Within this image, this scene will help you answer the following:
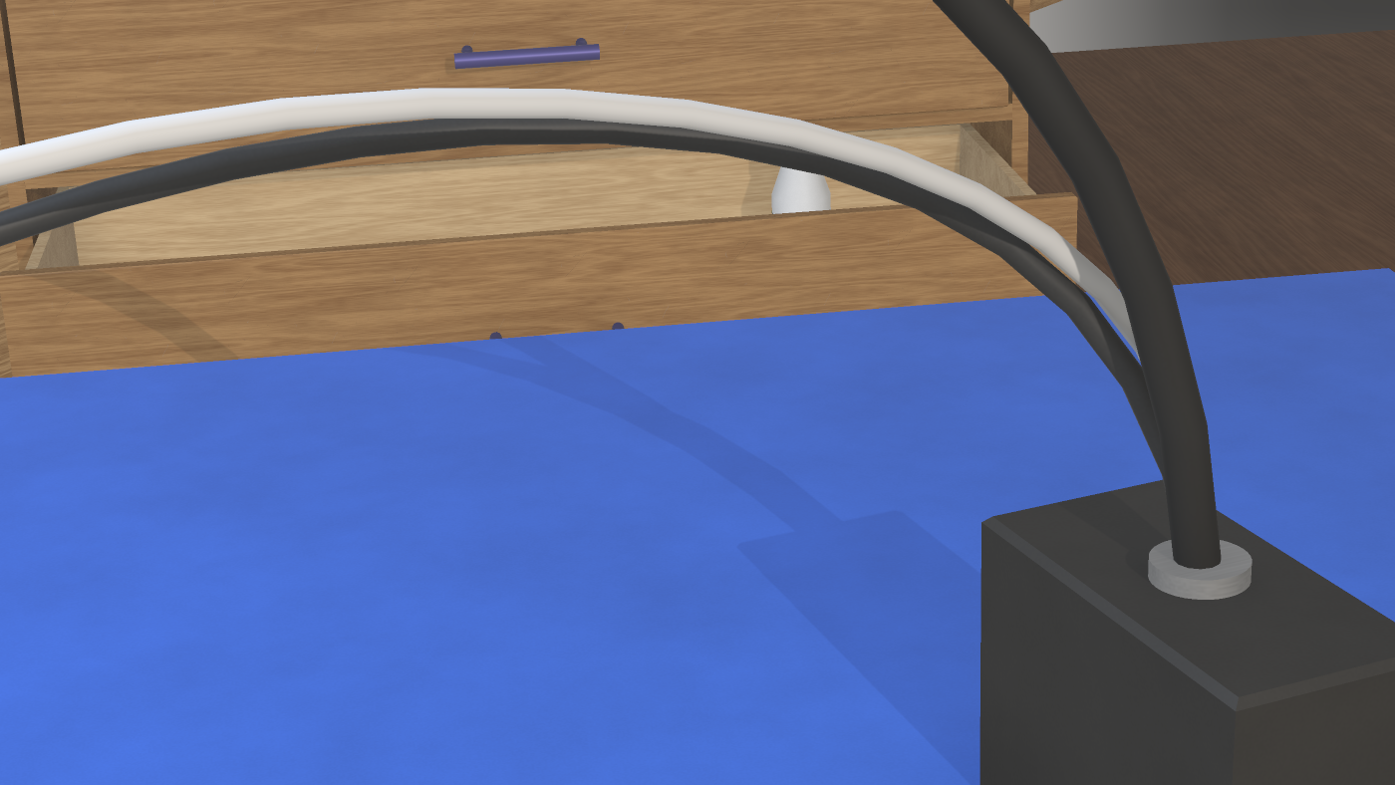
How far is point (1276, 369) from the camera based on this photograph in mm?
921

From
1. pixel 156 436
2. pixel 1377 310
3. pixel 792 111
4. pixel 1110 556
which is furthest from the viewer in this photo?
pixel 792 111

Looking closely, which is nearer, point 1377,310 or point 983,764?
point 983,764

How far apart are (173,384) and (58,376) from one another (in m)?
0.051

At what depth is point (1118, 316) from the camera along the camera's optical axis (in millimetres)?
556

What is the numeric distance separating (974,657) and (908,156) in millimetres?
238

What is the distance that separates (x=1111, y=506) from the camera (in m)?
0.612

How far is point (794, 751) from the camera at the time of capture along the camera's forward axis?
663mm

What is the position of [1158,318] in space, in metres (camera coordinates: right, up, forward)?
(0.102, 0.016, 0.536)

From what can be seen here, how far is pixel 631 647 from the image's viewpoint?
725mm

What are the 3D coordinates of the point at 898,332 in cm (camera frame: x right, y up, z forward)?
(8.1, 2.4, 97.5)

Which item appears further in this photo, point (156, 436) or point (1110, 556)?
point (156, 436)

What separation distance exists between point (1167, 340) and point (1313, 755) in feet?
0.315

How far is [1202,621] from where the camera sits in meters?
0.551

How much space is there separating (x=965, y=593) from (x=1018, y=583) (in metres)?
0.154

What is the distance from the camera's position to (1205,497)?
557 millimetres

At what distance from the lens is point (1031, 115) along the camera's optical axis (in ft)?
1.682

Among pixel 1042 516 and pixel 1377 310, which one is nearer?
pixel 1042 516

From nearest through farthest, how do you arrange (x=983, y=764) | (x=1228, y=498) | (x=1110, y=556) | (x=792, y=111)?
(x=1110, y=556) < (x=983, y=764) < (x=1228, y=498) < (x=792, y=111)

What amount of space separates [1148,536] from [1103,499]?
2.4cm

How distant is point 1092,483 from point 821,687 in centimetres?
17.2

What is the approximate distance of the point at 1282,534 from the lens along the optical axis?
2.568ft

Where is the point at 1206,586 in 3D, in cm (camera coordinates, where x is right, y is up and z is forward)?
(11.7, -4.5, 56.0)
